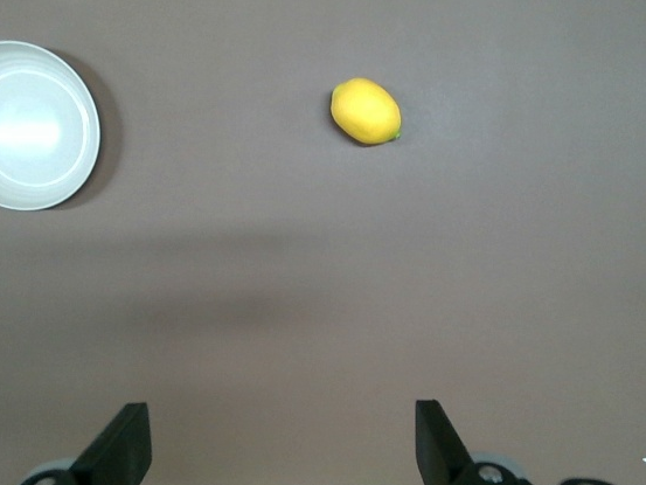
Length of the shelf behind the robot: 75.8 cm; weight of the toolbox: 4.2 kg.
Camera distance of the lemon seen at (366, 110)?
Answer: About 51.1 cm.
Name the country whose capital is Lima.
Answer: Peru
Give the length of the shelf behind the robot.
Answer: The shelf behind the robot is 75.8 cm long.
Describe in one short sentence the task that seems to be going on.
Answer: The robot seems to be getting ready to pick up the lemon, perhaps to put it on the plate.
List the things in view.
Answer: A lemon, a pale plate, gripper fingers, a grey-brown surface
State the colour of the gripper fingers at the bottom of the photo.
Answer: Black
